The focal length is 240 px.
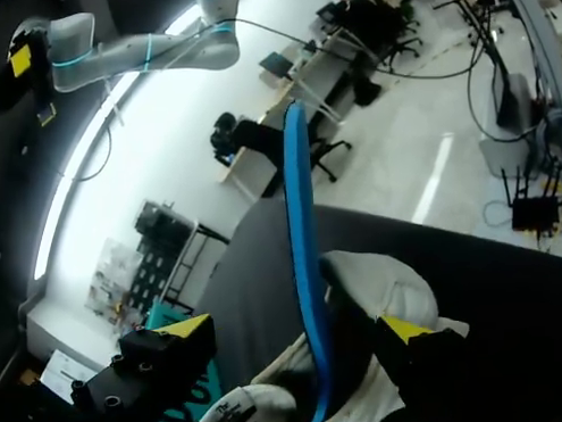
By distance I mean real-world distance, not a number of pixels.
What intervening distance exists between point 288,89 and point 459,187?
2226mm

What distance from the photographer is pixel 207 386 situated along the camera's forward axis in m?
0.34

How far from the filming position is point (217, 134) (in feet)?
9.20

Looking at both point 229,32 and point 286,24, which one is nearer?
point 229,32

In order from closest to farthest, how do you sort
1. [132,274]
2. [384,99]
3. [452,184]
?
[452,184] → [384,99] → [132,274]

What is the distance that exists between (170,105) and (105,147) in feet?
3.33

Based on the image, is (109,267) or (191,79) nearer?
(109,267)

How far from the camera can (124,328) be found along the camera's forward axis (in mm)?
2546

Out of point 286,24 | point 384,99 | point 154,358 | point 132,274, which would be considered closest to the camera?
point 154,358

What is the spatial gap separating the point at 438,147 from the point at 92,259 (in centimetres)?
380.3

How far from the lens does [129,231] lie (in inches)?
101.26

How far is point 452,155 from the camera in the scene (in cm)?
106.6

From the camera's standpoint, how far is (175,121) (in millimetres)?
2664

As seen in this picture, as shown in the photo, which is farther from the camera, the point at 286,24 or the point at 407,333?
the point at 286,24

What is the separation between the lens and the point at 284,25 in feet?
9.69

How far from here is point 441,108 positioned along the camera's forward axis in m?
1.32

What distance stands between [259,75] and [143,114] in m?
1.62

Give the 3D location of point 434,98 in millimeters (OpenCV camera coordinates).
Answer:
(1167, -904, 1439)

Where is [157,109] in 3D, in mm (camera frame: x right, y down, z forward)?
(-1580, -1299, 2570)

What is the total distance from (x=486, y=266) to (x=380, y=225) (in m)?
0.15

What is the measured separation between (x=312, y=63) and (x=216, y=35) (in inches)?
108.02

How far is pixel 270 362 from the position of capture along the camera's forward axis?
293 mm

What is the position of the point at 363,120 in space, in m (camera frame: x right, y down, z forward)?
(0.821, -0.931, 2.204)
